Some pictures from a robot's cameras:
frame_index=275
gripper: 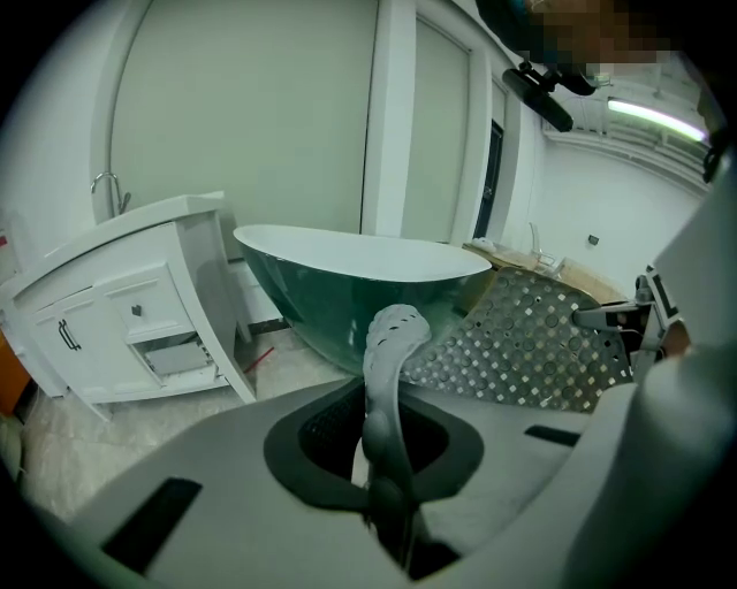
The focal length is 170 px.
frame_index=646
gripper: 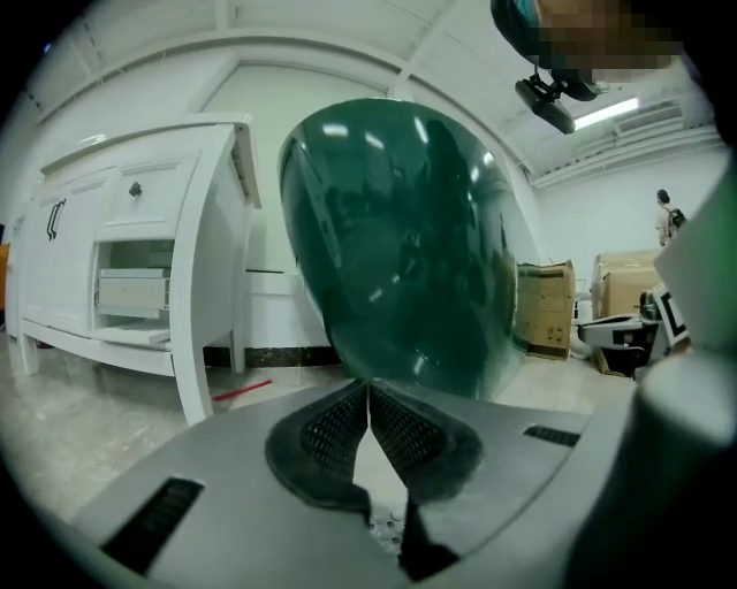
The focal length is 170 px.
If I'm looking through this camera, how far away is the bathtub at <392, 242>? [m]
0.33
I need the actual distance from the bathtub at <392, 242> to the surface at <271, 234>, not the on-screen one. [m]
0.92
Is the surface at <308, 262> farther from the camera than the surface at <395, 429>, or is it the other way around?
surface at <308, 262>
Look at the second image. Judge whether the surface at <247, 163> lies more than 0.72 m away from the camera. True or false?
false
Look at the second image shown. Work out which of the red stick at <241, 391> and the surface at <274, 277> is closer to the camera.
red stick at <241, 391>
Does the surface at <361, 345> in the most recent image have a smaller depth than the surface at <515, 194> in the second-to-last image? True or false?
true
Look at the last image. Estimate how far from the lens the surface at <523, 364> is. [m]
0.68
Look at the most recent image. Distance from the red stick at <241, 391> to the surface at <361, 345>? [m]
0.45
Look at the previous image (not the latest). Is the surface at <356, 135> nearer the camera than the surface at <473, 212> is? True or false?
true
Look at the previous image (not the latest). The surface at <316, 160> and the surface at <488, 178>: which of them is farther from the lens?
surface at <488, 178>
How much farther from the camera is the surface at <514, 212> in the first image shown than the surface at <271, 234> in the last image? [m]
0.90
